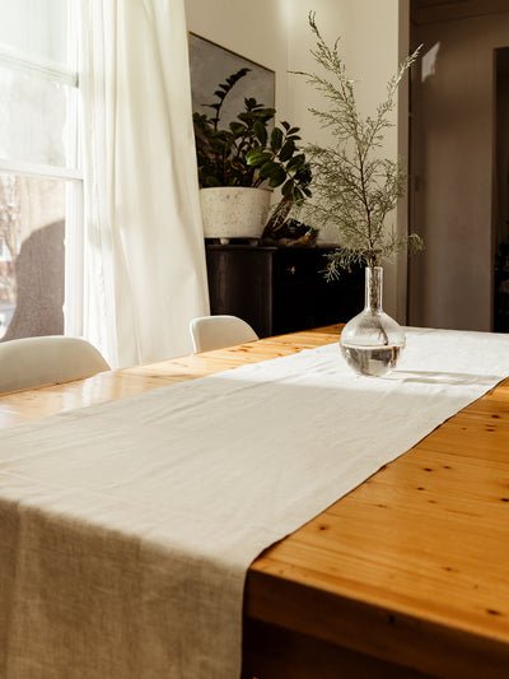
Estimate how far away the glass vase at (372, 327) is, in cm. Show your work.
Edge pixels: (382, 268), (346, 362)
Real size ≈ 22.0 cm
Size in pixels = √((382 − 346)² + (362 − 268)²) = 101 px
Focal length ≈ 670 px
Distance from the camera = focal length × real size / size in pixels = 670 × 22.0 / 101 = 145.9 cm
